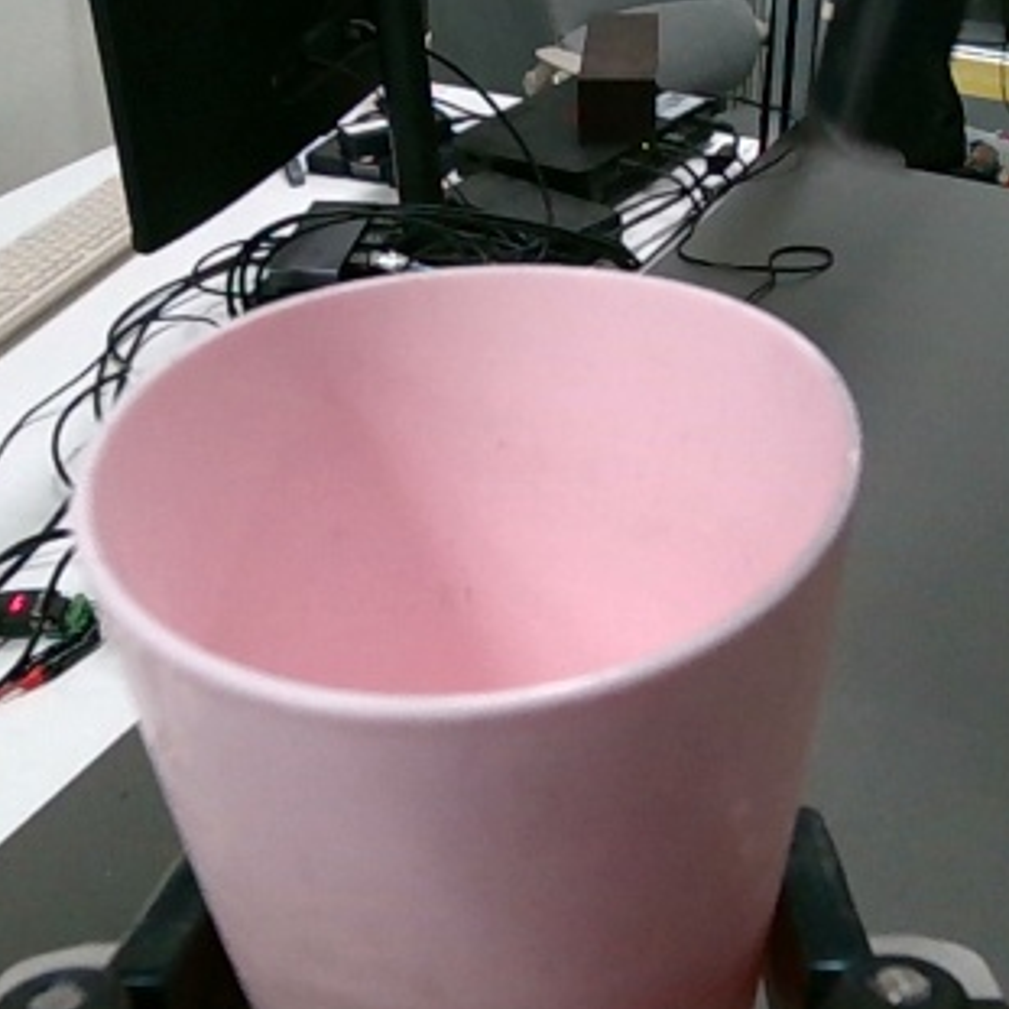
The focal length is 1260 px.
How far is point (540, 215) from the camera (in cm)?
121.3
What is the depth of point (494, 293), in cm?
14.4
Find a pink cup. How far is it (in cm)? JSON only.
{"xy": [462, 556], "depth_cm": 15.8}
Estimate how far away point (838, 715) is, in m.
0.719
